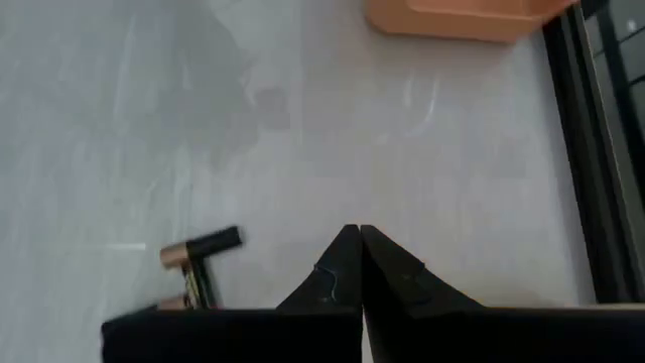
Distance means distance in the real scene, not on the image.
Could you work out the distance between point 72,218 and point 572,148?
Around 34.9 centimetres, point to point.
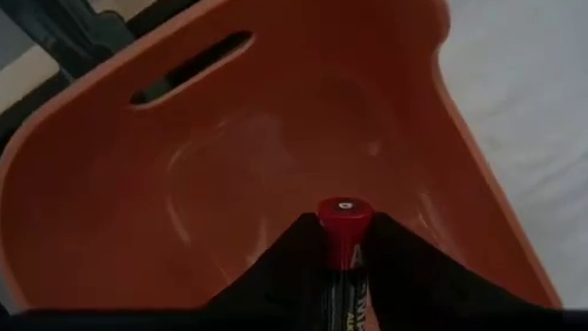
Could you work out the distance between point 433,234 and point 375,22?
Around 7.5 centimetres, point to point.
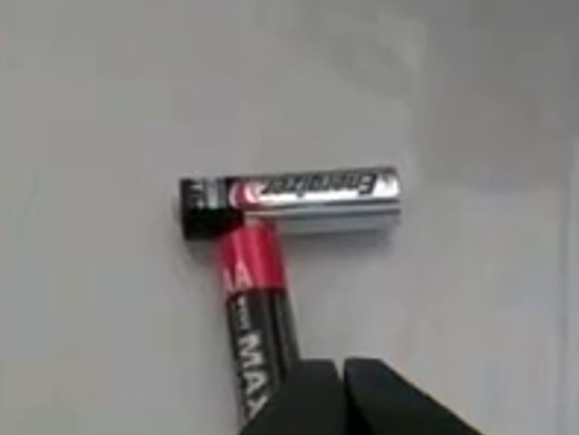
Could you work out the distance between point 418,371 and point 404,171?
Around 5.1 centimetres, point to point.
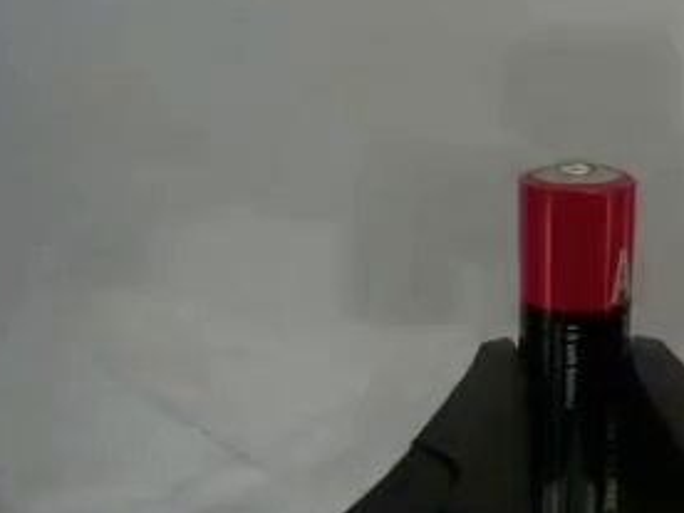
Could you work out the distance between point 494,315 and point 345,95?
Around 5.1 centimetres, point to point.
